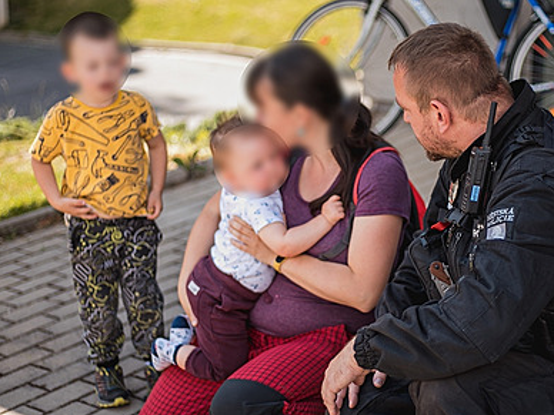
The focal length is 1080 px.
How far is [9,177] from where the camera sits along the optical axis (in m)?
7.02

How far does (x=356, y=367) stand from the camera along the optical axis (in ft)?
9.91

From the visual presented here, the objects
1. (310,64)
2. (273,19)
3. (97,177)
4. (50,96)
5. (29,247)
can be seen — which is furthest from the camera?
(273,19)

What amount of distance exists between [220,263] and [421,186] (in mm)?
3021

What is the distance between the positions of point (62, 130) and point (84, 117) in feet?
0.32

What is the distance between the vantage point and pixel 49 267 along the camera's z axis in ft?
18.8

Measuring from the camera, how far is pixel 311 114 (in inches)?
132

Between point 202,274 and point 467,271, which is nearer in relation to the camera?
point 467,271

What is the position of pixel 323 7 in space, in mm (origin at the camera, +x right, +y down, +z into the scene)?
(320, -1373, 7449)

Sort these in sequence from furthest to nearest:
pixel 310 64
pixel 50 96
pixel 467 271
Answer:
pixel 50 96
pixel 310 64
pixel 467 271

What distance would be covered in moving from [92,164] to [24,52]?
8860mm

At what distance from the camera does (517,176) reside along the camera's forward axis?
2730 mm

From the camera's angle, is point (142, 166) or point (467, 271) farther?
point (142, 166)

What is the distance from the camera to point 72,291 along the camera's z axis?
5396 mm

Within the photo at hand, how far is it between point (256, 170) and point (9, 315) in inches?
83.2

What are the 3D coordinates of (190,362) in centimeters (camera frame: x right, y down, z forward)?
(-31, 55, 381)

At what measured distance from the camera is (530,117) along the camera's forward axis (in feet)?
9.43

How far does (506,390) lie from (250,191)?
121 cm

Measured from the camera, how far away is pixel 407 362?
2.72 meters

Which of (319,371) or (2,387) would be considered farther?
(2,387)

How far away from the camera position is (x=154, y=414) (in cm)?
377

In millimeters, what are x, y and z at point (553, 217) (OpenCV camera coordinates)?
(684, 24, 2639)

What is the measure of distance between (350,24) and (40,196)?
3.00 m
